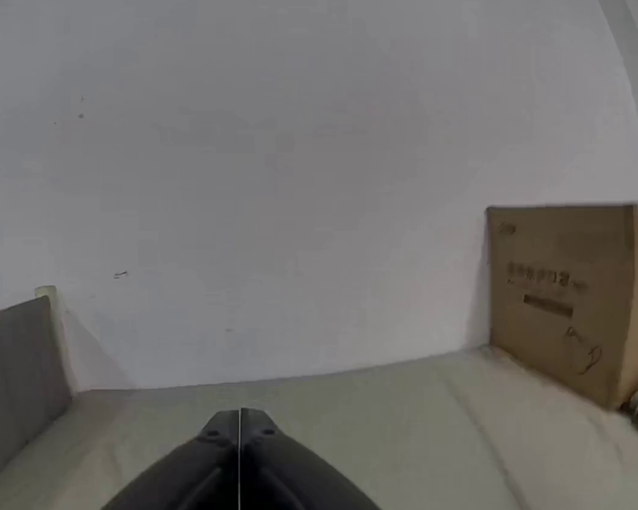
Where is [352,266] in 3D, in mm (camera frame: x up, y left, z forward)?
(-35, -106, 1077)

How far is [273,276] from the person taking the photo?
1.031m

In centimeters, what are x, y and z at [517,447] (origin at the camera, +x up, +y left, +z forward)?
(-38.4, -44.1, 58.6)

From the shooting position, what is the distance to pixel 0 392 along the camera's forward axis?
0.519 m

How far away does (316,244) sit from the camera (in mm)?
1050

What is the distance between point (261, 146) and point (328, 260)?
40.1 centimetres

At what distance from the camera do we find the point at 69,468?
513 millimetres

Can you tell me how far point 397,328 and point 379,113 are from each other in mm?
698

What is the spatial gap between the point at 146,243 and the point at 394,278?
2.579 feet

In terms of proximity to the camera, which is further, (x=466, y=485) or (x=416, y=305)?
(x=416, y=305)

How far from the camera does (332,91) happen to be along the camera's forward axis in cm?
102.6

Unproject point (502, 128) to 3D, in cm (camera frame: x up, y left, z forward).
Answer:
(46.8, -71.1, 115.9)

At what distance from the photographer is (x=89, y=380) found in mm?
932

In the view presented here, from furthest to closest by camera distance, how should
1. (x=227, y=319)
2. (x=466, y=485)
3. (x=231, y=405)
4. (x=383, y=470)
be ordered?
(x=227, y=319)
(x=231, y=405)
(x=383, y=470)
(x=466, y=485)

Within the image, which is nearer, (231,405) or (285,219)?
(231,405)

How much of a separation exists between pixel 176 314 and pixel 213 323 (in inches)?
4.71

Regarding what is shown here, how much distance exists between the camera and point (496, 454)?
582 mm

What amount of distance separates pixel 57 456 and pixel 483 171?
1544mm

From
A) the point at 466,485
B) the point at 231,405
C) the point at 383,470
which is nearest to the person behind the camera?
the point at 466,485

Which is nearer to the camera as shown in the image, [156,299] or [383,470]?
[383,470]

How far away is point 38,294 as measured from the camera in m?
0.850

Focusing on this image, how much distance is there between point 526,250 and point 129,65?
1383mm

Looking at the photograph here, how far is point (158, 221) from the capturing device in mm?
949
